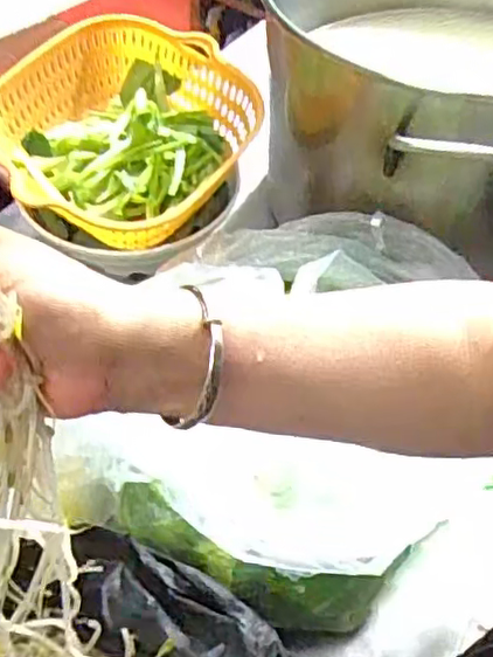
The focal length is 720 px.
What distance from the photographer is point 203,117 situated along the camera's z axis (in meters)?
0.699

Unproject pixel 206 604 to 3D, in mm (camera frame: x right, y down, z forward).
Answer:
(-23, 154, 406)

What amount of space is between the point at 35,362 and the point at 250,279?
8.44 inches

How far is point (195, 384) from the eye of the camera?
305mm

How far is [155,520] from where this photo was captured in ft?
1.508

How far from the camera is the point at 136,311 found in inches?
11.48

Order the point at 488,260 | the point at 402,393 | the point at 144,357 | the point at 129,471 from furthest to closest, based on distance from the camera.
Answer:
the point at 488,260 > the point at 129,471 > the point at 402,393 > the point at 144,357

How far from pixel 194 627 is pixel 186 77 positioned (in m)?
0.511

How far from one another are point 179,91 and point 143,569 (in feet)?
1.561

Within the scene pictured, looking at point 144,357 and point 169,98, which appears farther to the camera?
point 169,98

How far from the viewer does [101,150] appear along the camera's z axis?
0.666 m

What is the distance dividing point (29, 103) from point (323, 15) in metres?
0.370

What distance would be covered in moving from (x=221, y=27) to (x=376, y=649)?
2319 millimetres

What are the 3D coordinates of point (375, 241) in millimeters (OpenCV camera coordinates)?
(108, -73, 610)

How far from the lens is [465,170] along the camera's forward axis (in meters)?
0.570

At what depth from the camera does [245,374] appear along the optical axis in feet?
1.022

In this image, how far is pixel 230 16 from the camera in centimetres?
237.8

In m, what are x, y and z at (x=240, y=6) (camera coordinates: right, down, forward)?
(-0.020, -0.995, 2.230)

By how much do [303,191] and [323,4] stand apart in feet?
0.694

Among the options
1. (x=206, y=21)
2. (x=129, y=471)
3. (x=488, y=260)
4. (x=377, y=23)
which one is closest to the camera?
(x=129, y=471)

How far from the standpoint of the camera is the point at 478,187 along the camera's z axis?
58.6cm

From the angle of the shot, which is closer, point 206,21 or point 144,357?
point 144,357
